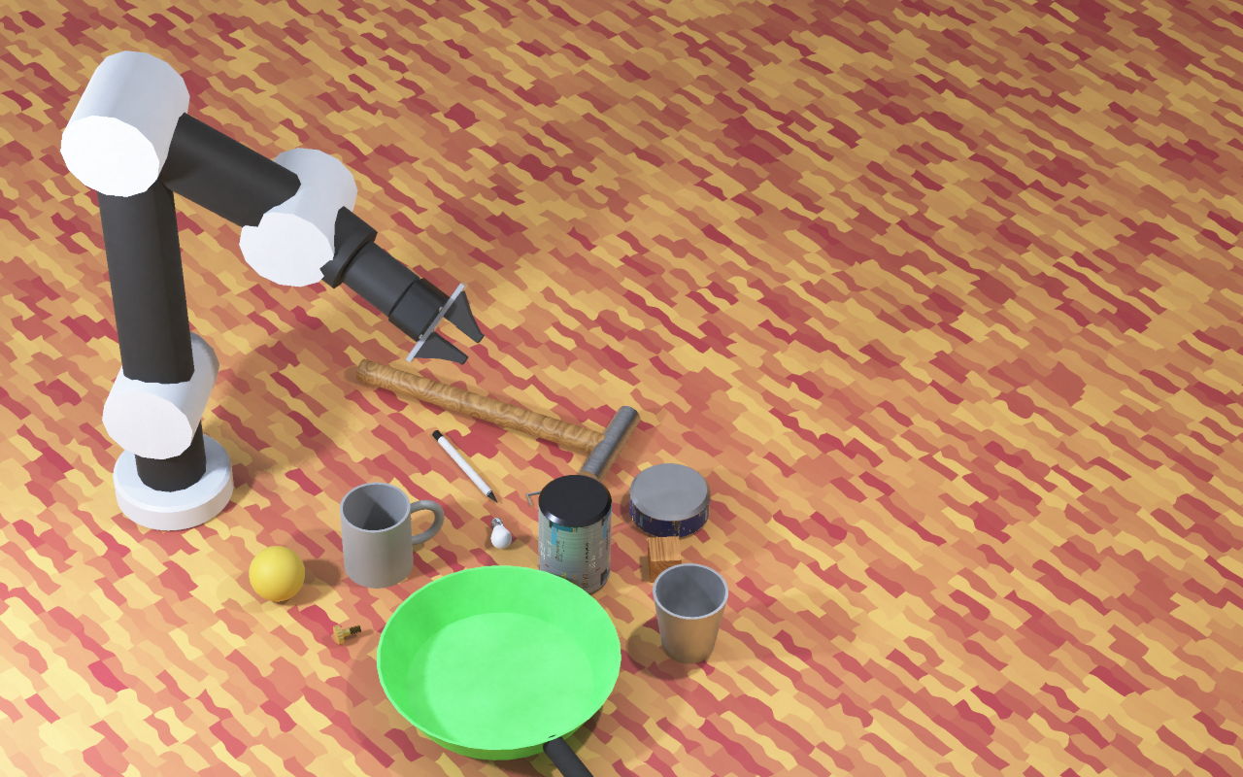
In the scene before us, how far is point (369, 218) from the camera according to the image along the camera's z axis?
3.232 m

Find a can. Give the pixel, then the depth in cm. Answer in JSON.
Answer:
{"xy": [576, 530], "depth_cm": 272.1}

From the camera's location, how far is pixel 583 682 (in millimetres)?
2703

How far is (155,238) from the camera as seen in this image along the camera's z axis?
8.588ft

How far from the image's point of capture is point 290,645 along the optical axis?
2.739 metres

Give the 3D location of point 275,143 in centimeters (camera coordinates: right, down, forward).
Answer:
(-42.4, -30.0, 333.4)

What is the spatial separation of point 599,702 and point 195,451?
521mm

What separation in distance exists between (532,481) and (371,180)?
55.0cm

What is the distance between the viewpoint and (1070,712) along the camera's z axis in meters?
2.689

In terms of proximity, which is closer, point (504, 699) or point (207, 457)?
point (504, 699)

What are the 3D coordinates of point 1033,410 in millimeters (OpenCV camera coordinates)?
(455, 24, 3006)

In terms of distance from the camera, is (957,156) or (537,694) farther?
(957,156)

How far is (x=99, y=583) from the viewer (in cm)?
279.7

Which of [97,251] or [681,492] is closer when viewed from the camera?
[681,492]

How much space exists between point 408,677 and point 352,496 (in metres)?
0.204

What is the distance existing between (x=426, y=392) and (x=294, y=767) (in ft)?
1.703

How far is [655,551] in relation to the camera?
2.798 m

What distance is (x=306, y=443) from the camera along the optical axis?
2951mm
